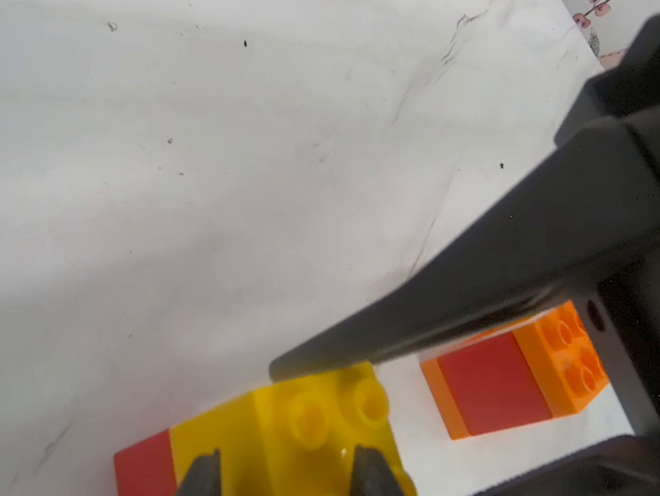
From where the picture was taken, pixel column 452, row 73 is about 38.2 cm away.
In camera coordinates, pixel column 346, row 132 has a depth of 27.4 cm.
The z-distance from the camera to pixel column 155, row 28 is 21.7 cm.
Given pixel column 374, row 50 and pixel column 34, row 70, the farther one from the lens is pixel column 374, row 50.
